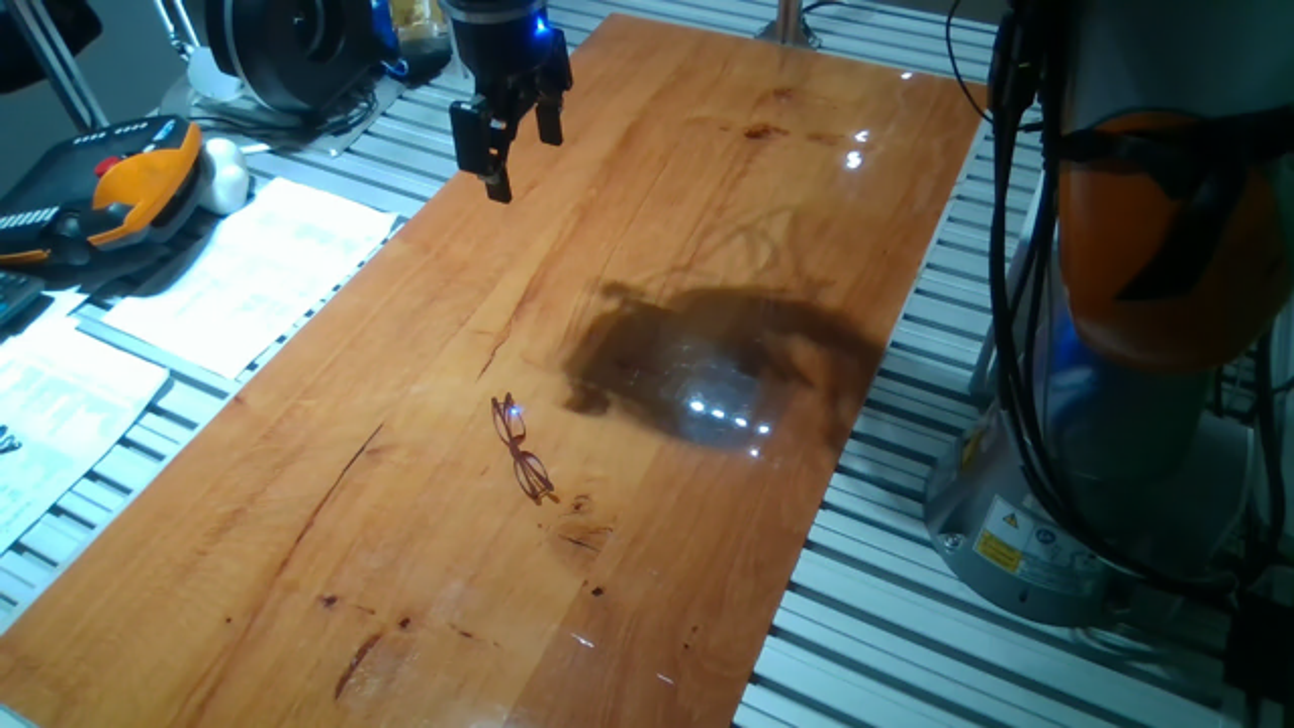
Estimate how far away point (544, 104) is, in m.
0.835
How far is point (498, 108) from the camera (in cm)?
75.0
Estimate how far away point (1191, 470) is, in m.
0.654
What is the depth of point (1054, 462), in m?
0.670
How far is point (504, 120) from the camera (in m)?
0.769
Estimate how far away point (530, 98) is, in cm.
78.7
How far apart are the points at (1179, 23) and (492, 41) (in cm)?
46.2
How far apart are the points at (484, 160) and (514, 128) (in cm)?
4.1
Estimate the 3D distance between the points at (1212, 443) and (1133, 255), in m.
0.245
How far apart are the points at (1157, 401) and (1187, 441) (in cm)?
14.3
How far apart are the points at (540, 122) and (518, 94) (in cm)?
9.7
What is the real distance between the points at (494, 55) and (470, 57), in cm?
2.3
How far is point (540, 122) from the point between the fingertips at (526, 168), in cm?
4.8
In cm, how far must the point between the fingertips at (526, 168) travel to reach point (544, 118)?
5.0
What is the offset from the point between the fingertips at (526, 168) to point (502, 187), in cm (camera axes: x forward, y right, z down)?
-4.4, -1.5, 2.5
